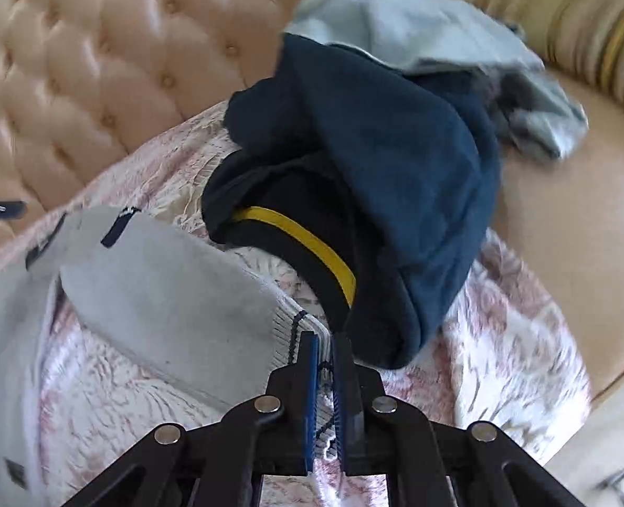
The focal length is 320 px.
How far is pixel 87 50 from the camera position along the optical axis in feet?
1.286

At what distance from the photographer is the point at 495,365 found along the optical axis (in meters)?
0.140

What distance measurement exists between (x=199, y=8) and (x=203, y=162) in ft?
1.174

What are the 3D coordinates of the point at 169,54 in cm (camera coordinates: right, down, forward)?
(-25.7, -35.4, 45.6)

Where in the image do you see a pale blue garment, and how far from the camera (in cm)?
(411, 31), 18.0 cm

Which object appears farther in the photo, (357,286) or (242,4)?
(242,4)

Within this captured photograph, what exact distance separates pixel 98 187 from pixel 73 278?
0.240 m

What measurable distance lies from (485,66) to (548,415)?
0.218m

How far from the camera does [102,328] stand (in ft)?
0.625

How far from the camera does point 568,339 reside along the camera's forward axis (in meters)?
0.132

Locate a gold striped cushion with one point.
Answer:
(615, 36)

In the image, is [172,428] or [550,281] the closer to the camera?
[172,428]

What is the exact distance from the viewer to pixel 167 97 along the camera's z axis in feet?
1.666

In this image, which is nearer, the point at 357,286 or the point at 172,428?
the point at 172,428

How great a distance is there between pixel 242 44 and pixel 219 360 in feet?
1.786

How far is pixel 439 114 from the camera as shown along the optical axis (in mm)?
143

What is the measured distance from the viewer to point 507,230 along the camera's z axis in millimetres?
184

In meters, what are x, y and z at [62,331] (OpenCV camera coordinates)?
(-0.203, 0.062, 0.199)

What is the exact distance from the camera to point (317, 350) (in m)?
0.107

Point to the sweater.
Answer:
(159, 293)
